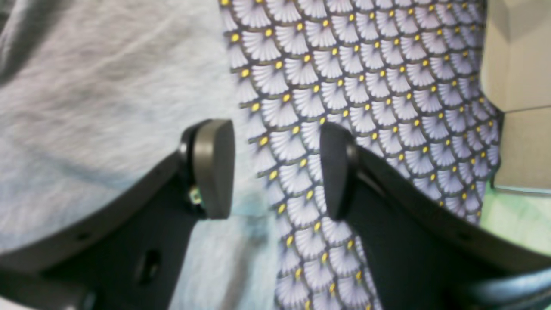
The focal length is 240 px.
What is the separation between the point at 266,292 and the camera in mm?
180

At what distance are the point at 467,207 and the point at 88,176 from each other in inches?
14.13

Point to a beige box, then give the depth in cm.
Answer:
[517, 64], 30.1 cm

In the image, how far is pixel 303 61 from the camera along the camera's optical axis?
19.7 cm

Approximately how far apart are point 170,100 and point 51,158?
0.242 feet

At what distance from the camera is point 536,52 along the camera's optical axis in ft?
0.945

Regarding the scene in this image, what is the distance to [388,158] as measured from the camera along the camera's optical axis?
23.1cm

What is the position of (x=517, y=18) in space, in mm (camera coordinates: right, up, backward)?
(328, 186, -313)

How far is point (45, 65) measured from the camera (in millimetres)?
133

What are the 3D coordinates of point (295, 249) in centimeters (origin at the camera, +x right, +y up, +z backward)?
(1.5, -7.6, -19.1)

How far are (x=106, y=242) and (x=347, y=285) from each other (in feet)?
0.685

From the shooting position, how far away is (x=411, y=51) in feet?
0.821

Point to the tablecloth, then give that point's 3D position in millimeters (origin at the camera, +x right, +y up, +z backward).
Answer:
(366, 85), at (85, 66, -224)

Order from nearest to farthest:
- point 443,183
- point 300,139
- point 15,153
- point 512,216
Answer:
point 15,153, point 300,139, point 443,183, point 512,216

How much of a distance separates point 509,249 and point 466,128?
0.941 feet

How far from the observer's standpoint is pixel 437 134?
25.6cm

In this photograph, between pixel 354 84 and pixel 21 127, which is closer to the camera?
pixel 21 127

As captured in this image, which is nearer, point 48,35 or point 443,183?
point 48,35

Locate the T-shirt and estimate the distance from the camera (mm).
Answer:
[108, 85], 144 mm

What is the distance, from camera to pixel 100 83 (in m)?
0.143
